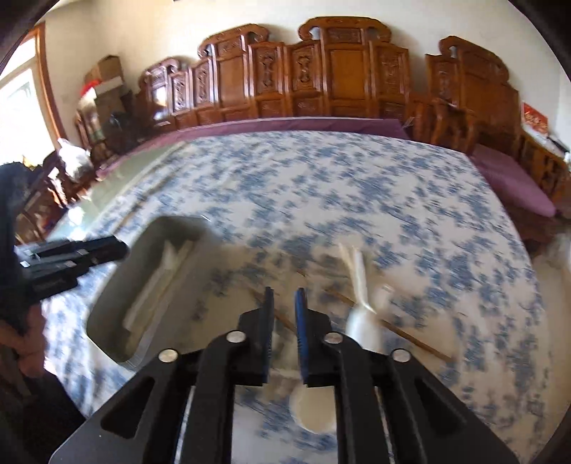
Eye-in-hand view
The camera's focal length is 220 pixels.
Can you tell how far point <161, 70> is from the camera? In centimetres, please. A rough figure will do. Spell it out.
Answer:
one hundred thirteen centimetres
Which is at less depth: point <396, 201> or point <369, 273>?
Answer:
point <369, 273>
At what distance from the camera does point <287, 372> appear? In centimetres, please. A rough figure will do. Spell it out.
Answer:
eighteen centimetres
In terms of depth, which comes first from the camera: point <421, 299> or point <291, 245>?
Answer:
point <421, 299>
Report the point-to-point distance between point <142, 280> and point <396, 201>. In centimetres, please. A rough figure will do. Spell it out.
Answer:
forty-two centimetres
